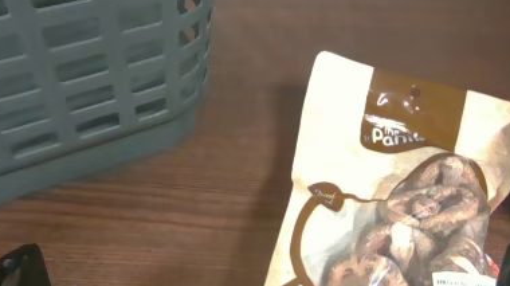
If the gripper slid straight sideways into the crinkled pouch, which side of the crinkled pouch, as the camera sees it, would not take the hit, left or right? -> Right.
Would nudging the camera rightward bring the crinkled pouch closer to the middle of the view? -> Yes.
